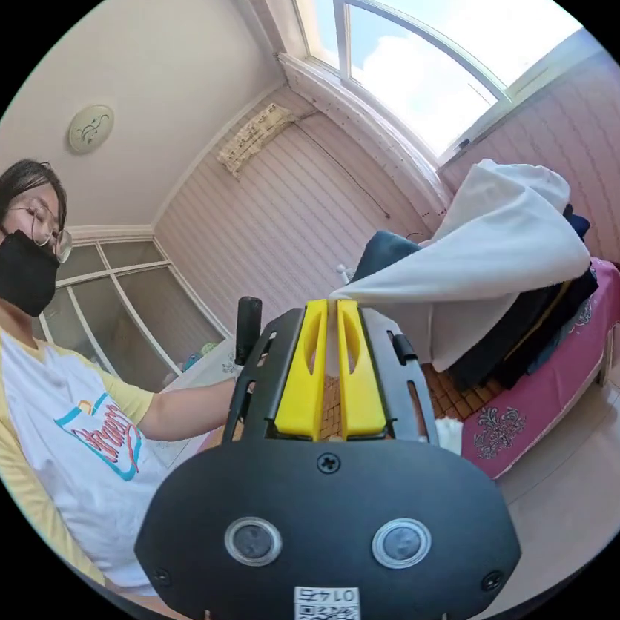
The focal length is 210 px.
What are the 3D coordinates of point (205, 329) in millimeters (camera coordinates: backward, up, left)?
(-2377, -246, 1282)

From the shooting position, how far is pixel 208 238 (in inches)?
87.87

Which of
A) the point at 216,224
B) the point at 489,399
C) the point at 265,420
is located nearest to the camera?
the point at 265,420

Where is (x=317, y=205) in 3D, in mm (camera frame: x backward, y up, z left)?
(-1952, 1061, -67)

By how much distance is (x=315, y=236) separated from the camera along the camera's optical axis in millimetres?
2049

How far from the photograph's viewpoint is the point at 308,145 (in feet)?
5.765

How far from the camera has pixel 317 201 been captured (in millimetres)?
1940

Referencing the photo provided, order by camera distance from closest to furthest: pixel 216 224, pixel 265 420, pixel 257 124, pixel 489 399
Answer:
pixel 265 420
pixel 489 399
pixel 257 124
pixel 216 224

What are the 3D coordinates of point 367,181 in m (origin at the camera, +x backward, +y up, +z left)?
(-1.775, 1.273, -0.555)

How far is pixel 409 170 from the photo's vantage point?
1313 mm

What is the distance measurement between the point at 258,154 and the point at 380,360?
100.16 inches

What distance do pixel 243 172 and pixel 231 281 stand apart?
124.7 centimetres

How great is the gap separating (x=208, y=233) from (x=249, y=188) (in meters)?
0.715

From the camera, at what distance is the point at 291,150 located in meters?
1.801

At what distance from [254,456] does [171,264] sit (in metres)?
3.019

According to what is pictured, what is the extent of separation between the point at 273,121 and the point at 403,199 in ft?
5.079

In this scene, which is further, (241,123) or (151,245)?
(151,245)

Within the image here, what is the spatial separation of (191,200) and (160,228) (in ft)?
2.149

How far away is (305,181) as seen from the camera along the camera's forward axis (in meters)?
1.896

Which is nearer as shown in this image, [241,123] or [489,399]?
[489,399]

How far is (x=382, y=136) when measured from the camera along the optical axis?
1216mm

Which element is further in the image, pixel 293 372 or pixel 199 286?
pixel 199 286

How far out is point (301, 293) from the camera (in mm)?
2232
